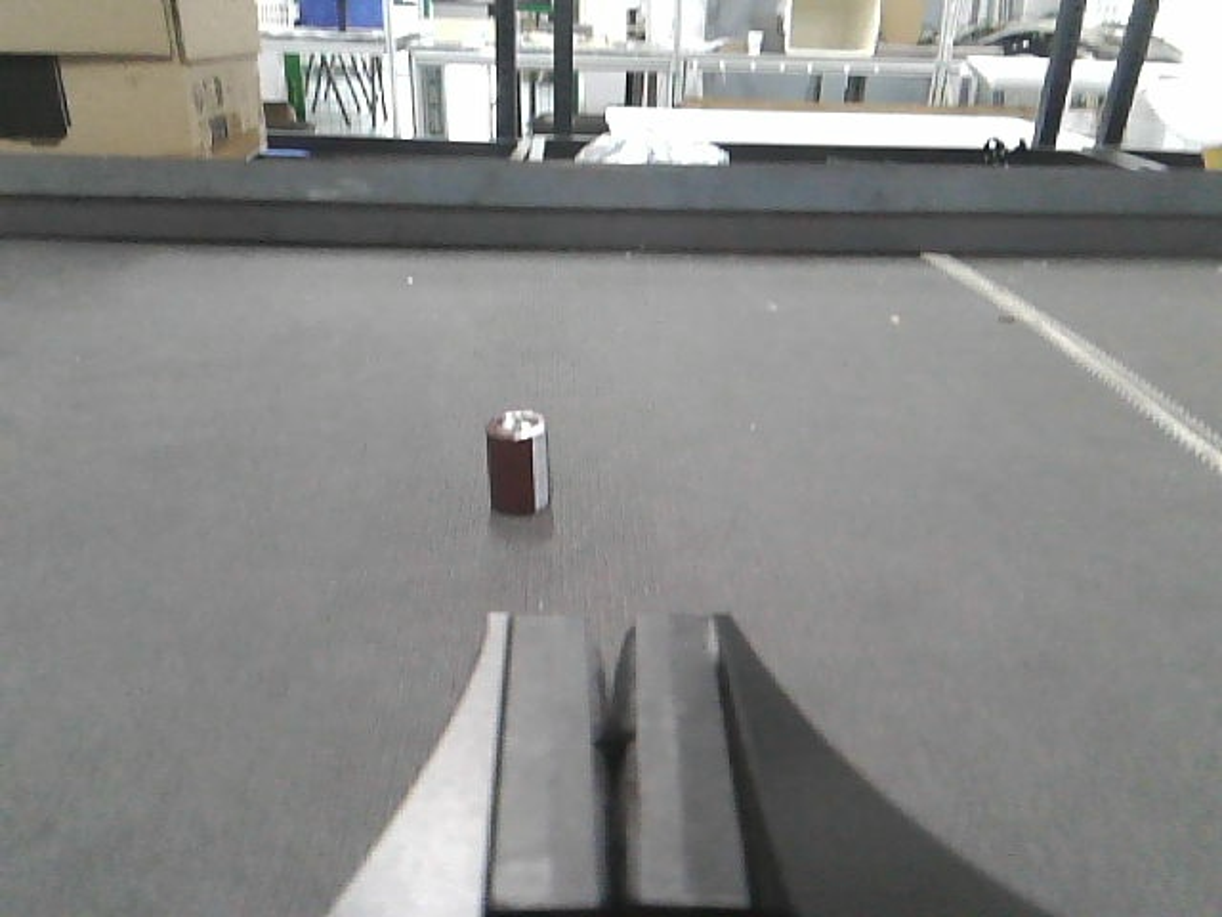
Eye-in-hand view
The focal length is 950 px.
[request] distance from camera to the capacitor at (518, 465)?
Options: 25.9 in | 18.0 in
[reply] 18.0 in
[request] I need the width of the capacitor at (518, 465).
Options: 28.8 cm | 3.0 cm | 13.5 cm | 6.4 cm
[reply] 3.0 cm
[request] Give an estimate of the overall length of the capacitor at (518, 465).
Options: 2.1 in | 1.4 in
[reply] 2.1 in
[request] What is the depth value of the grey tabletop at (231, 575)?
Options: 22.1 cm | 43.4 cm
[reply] 43.4 cm
